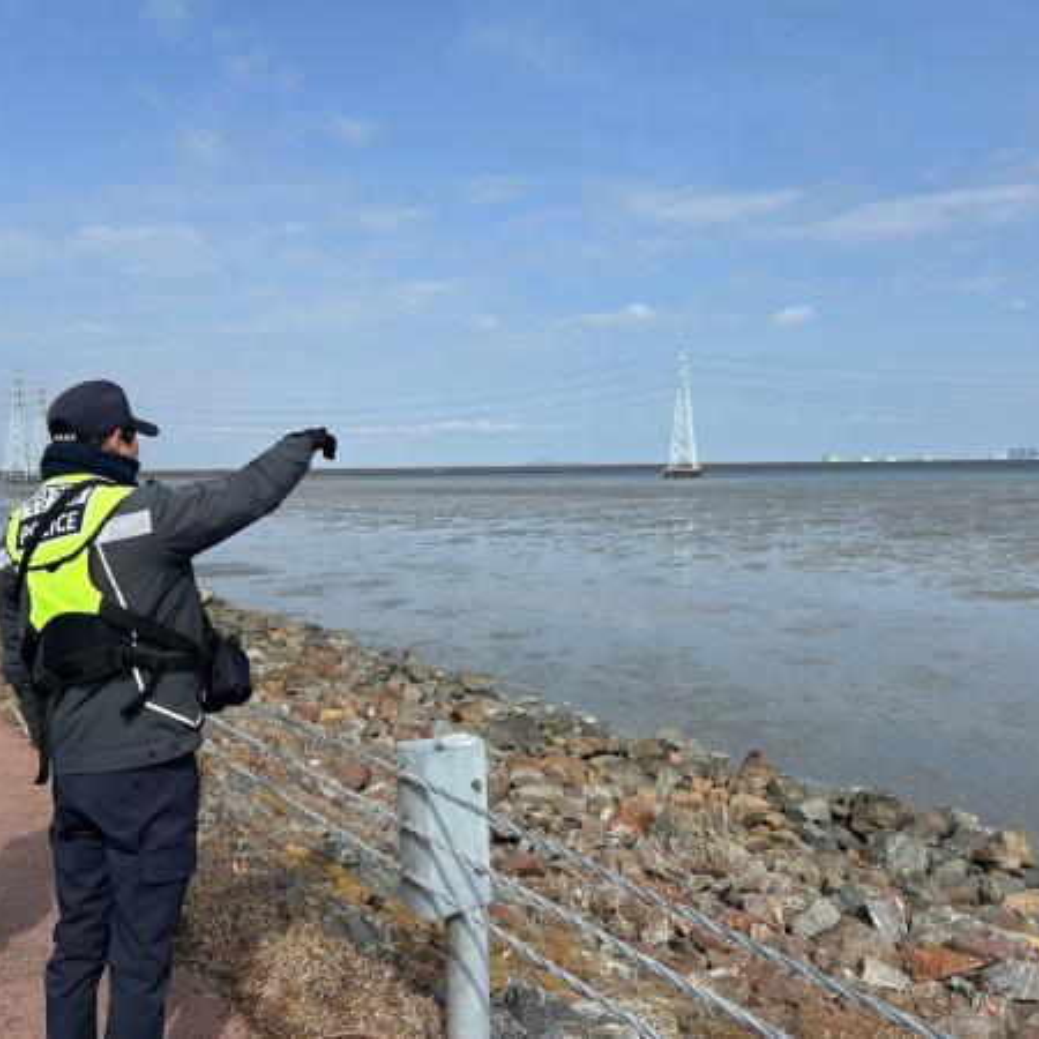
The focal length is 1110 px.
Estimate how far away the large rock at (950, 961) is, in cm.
619.1
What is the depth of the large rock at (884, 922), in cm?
691.8
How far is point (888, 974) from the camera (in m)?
6.074
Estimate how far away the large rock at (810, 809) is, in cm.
968.8
